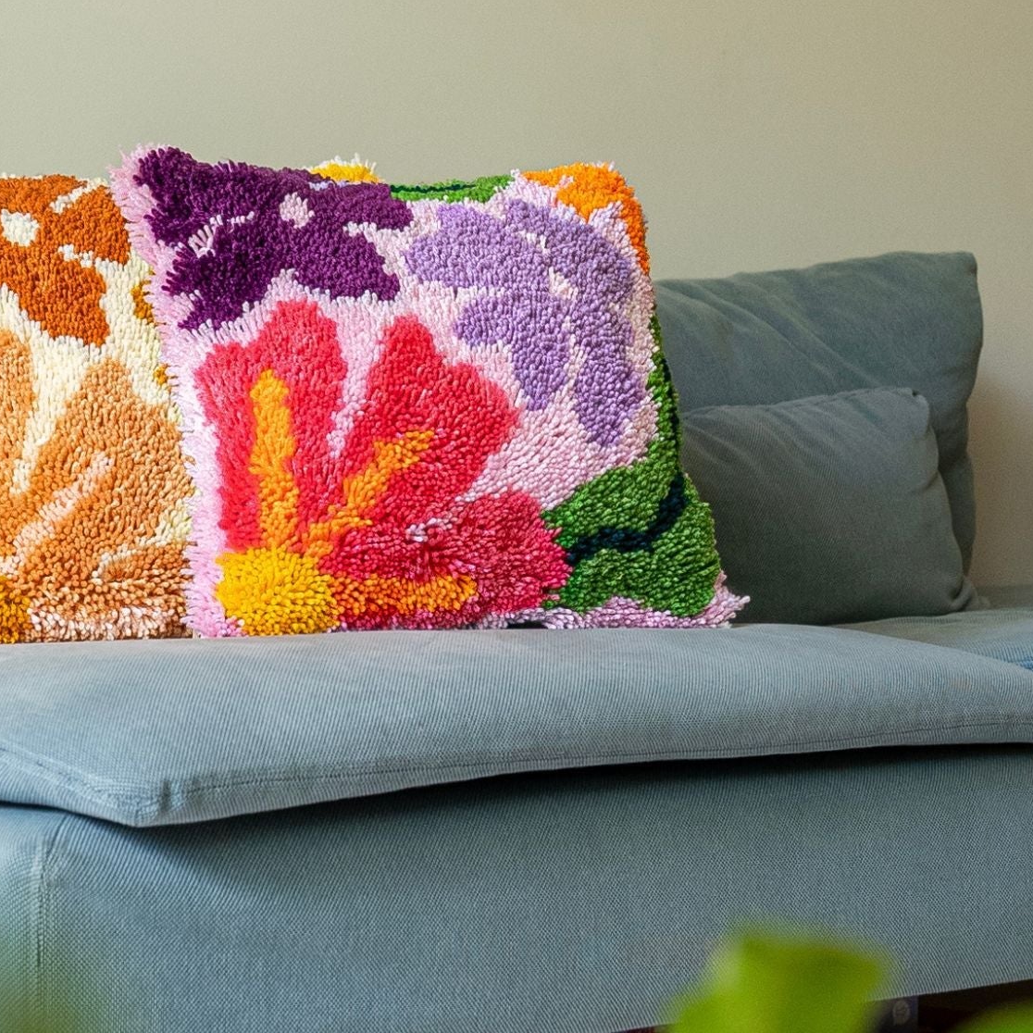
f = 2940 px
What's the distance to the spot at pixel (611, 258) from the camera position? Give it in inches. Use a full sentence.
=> The spot at pixel (611, 258) has a depth from the camera of 96.1 in.
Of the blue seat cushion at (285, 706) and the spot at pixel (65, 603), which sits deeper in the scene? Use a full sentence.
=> In terms of distance to the camera, between the blue seat cushion at (285, 706) and the spot at pixel (65, 603) the larger belongs to the spot at pixel (65, 603).
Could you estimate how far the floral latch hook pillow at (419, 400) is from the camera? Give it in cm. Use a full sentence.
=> From the viewpoint of this photo, the floral latch hook pillow at (419, 400) is 232.0 cm away.
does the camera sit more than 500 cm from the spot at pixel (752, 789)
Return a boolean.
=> False
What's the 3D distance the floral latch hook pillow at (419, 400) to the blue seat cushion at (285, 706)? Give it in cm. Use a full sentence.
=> As the crow flies, the floral latch hook pillow at (419, 400) to the blue seat cushion at (285, 706) is 47.6 cm.
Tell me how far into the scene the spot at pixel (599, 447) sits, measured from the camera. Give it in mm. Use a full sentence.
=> The spot at pixel (599, 447) has a depth from the camera of 2359 mm.
